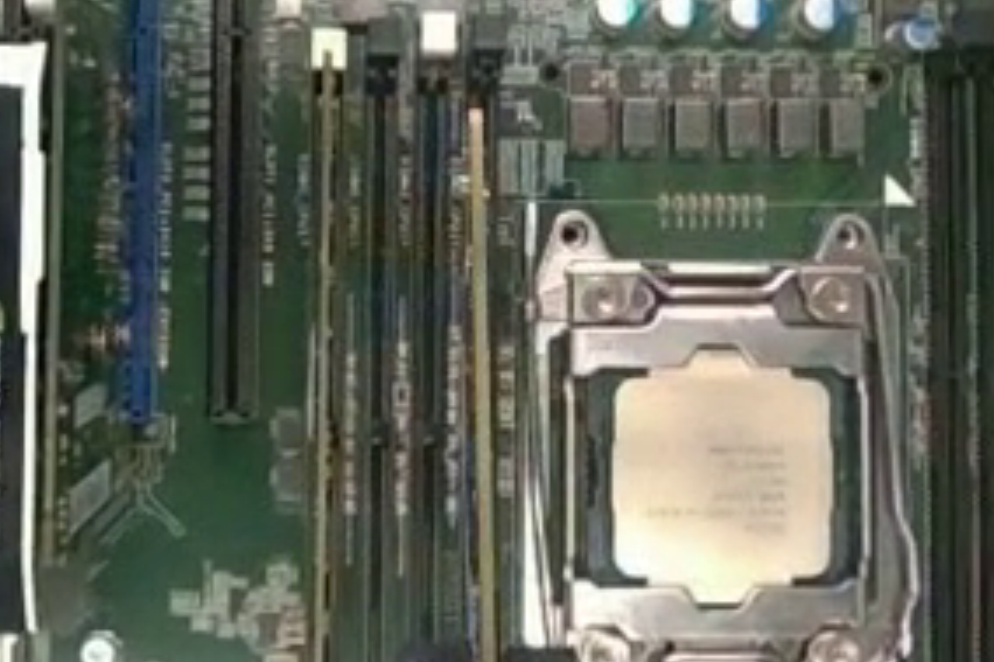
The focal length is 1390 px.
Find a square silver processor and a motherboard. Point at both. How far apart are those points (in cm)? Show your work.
Square silver processor: at (719, 537), depth ~ 26.9 cm
Motherboard: at (218, 250), depth ~ 27.1 cm
Gap in the image plane ~ 11.2 cm
Depth gap = 27.1 - 26.9 = 0.2 cm
Total distance = sqrt(gap in the image plane**2 + depth gap**2) = sqrt(11.2**2 + 0.2**2) = 11.2 cm
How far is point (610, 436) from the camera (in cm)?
27.1
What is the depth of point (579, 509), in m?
0.271
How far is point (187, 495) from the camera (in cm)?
27.4
